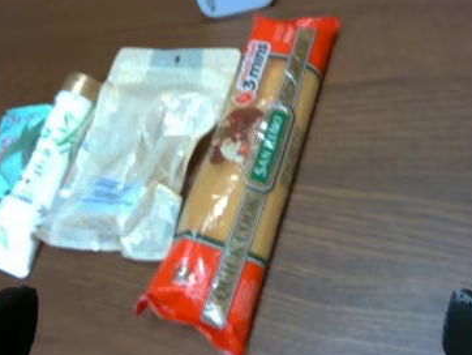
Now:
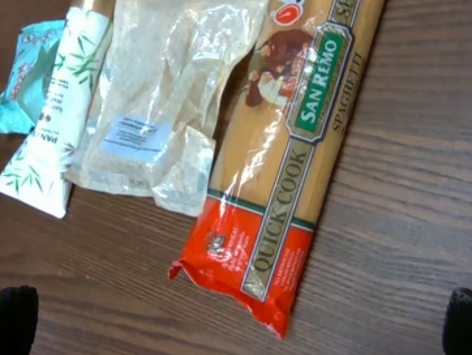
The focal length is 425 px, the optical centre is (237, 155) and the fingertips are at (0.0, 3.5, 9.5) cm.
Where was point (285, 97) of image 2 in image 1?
[242, 156]
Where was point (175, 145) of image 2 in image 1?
[146, 199]
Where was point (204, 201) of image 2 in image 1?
[170, 245]
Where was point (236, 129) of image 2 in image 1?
[202, 182]
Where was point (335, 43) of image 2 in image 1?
[281, 118]
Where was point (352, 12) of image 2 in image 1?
[293, 99]
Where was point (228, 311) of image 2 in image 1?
[187, 350]
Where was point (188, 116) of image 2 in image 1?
[159, 177]
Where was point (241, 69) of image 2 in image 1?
[205, 144]
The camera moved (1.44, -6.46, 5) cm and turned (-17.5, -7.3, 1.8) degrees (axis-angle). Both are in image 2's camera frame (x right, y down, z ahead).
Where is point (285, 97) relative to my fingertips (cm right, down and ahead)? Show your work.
In image 1: (242, 156)
Lens distortion: small
With the camera's turn undone = (242, 156) rotated by (17.5, 7.3, -1.8) degrees = (296, 20)
Shift in y = 20 - 97 = -77 px
Pixels from centre = 20 - 155 = -135 px
Depth = (focal length * move down - pixels from centre * move ahead) / shift = (425 * (-6.46) - (-135) * 5) / (-77) = (-2745.5 - (-675)) / (-77) = -2070.5 / (-77) = 26.9 cm
Right of the camera = (x - centre x) * depth / focal length = (285 - 237) * 26.9 / 425 = 3.0 cm
Down from the camera = (y - centre y) * depth / focal length = (97 - 155) * 26.9 / 425 = -3.7 cm
Offset = (right, down, depth) - fingertips = (3.0, -3.7, 26.9) - (0.0, 3.5, 9.5) = (3.0, -7.2, 17.4) cm
Between the fingers? no
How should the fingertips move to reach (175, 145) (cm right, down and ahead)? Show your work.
In image 1: (146, 199)
Lens distortion: small
With the camera's turn undone = (146, 199) rotated by (17.5, 7.3, -1.8) degrees = (200, 70)
Shift in y = 70 - 145 = -75 px
Pixels from centre = 70 - 155 = -85 px
Depth = (focal length * move down - pixels from centre * move ahead) / shift = (425 * (-6.46) - (-85) * 5) / (-75) = (-2745.5 - (-425)) / (-75) = -2320.5 / (-75) = 30.9 cm
Right of the camera = (x - centre x) * depth / focal length = (175 - 237) * 30.9 / 425 = -4.5 cm
Down from the camera = (y - centre y) * depth / focal length = (145 - 155) * 30.9 / 425 = -0.7 cm
Offset = (right, down, depth) - fingertips = (-4.5, -0.7, 30.9) - (0.0, 3.5, 9.5) = (-4.5, -4.2, 21.4) cm
Between the fingers? no
